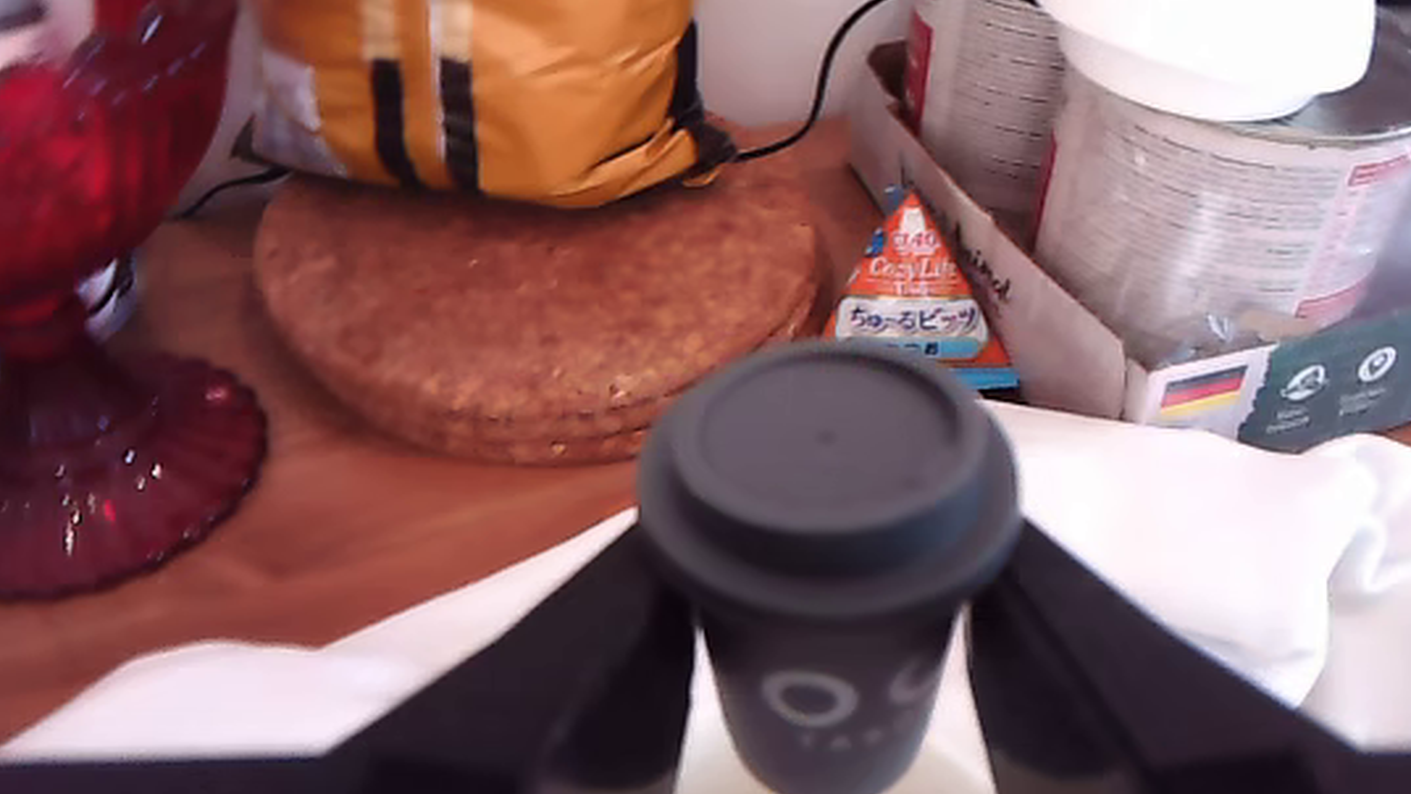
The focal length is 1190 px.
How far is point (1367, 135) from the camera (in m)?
0.298
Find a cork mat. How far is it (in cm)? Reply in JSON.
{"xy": [547, 301], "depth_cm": 36.1}
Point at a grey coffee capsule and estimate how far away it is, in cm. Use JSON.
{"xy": [828, 508], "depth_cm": 9.2}
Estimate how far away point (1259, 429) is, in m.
0.353
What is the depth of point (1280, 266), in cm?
32.1
